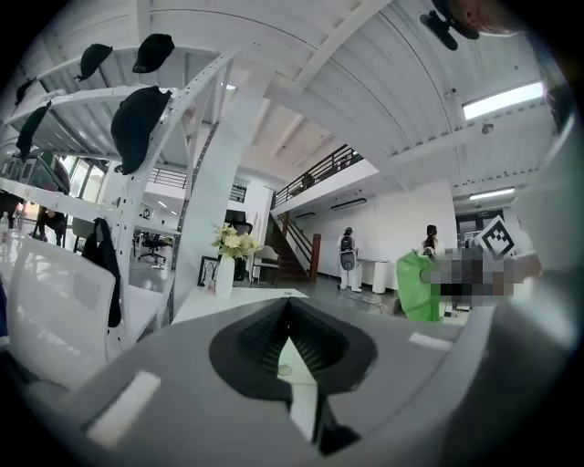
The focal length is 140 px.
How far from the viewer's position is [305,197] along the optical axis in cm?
428.9

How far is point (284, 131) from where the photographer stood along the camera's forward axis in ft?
15.591

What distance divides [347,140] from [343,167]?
1.861 m

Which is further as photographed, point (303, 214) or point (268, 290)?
point (303, 214)

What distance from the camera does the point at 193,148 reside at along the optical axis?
0.550 meters

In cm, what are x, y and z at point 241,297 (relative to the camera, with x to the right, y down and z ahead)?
(-21.3, 30.4, 57.5)

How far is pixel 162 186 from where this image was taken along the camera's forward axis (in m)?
3.660

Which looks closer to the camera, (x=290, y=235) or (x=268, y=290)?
(x=268, y=290)

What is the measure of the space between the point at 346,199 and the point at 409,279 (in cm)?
418.5

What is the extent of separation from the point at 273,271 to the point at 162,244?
9.290 feet

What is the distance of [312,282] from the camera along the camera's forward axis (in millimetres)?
3347

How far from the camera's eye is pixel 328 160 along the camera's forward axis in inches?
155.14

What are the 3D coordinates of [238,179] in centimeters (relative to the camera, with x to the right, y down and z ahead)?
(-223.9, -236.7, 583.7)

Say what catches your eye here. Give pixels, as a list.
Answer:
- cloth (418, 285)

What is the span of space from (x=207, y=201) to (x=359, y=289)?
10.561 ft

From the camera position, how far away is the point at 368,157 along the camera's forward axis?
190.1 cm

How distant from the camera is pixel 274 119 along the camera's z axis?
424.8cm
